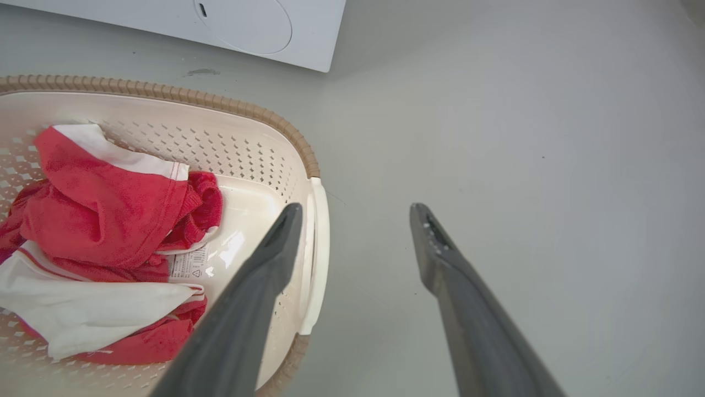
Prompt: Determine the distance from pixel (x=141, y=290) to the care tag at (x=189, y=266). Answer in inches.
Response: 2.6 inches.

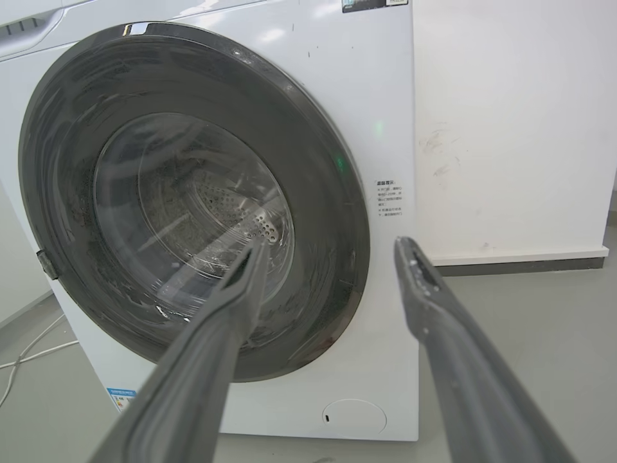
Prompt: Determine the distance from the white wall at (x=522, y=128) to pixel (x=24, y=426). Answer in inches.
Response: 60.9 inches.

